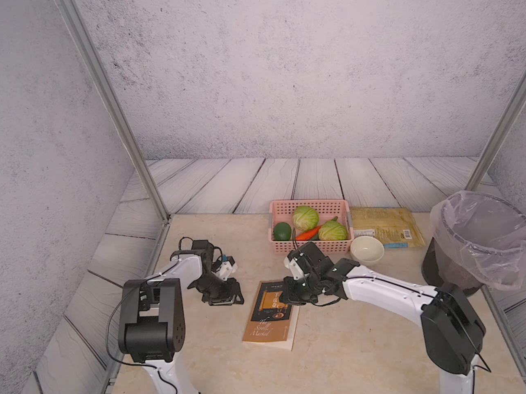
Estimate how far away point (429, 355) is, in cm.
53.3
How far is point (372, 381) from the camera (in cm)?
83.1
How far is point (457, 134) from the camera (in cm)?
101.6
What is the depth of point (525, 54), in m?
0.83
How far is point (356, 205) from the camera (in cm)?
123.9
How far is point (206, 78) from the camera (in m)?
0.88
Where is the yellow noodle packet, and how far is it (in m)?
(397, 227), 1.163 m
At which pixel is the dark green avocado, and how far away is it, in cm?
(282, 231), 112.6 cm
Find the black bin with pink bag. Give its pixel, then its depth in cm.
(477, 237), 95.8 cm
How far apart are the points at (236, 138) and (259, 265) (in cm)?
43.6
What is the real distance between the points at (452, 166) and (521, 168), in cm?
21.8
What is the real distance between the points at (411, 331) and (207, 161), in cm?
87.3
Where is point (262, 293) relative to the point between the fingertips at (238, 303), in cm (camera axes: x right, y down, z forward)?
7.2, -2.3, 3.8
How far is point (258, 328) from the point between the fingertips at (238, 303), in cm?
10.4
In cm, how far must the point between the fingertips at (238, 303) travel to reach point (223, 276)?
11.5
